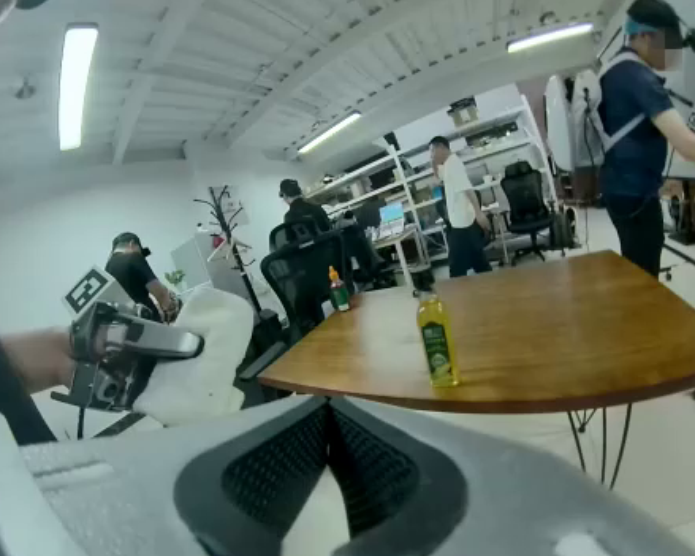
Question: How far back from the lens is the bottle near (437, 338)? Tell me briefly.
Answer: Around 35 centimeters.

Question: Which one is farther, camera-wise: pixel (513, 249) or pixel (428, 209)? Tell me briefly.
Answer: Probably pixel (428, 209).

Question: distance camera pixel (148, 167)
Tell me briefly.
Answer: I'd say 225 centimeters.

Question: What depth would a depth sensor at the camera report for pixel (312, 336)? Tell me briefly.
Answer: 78 centimeters from the camera.

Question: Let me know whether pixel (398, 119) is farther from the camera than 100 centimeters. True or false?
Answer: True

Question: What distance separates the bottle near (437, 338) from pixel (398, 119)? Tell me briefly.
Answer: That's roughly 433 centimeters.

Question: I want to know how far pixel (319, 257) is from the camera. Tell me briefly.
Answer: Roughly 136 centimeters from the viewpoint.

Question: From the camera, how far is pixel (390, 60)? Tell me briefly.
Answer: About 247 centimeters from the camera.

